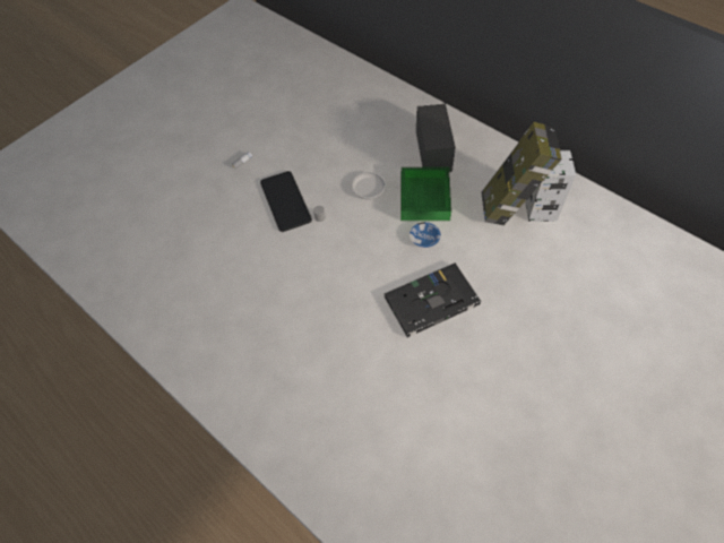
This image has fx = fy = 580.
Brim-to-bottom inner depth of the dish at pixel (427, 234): 1.1 cm
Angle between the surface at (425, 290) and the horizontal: 2 degrees
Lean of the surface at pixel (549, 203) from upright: 0 degrees
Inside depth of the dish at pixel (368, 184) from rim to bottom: 1.0 cm
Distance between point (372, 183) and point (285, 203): 19.4 cm
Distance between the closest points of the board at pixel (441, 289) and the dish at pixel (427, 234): 5.3 cm
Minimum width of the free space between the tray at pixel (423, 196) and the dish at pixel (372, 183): 3.3 cm
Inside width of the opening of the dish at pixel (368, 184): 6.9 cm
